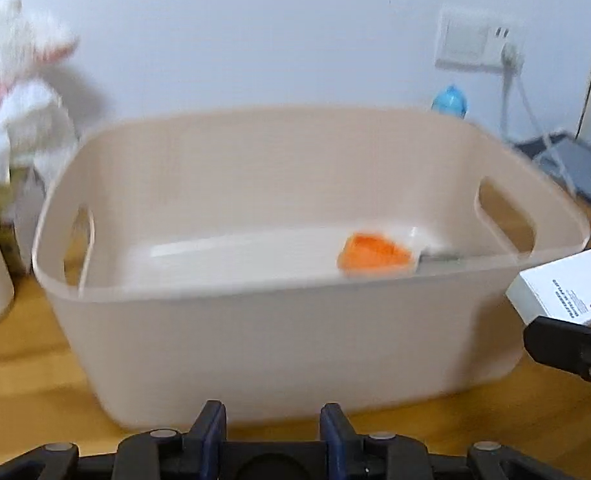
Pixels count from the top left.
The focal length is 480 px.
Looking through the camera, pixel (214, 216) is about 39.0 cm away.
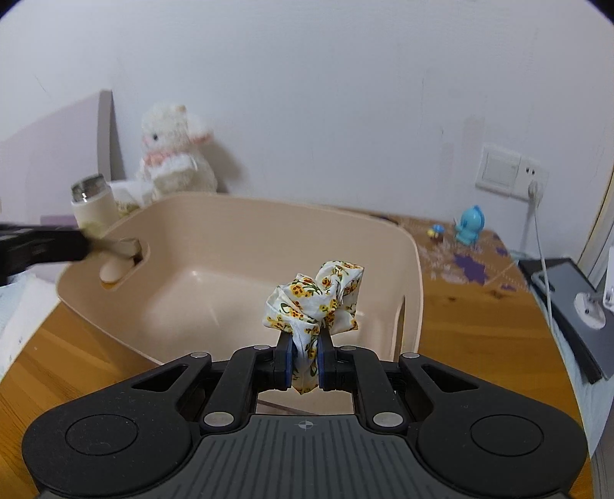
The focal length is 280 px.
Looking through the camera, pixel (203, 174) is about 47.7 cm away.
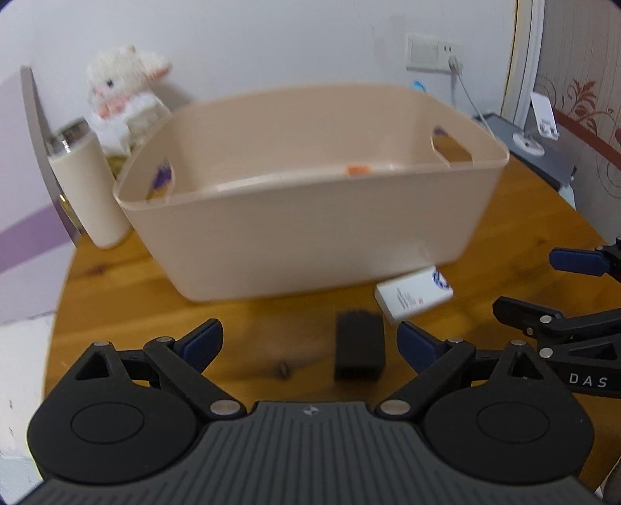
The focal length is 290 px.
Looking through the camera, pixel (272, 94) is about 28.8 cm away.
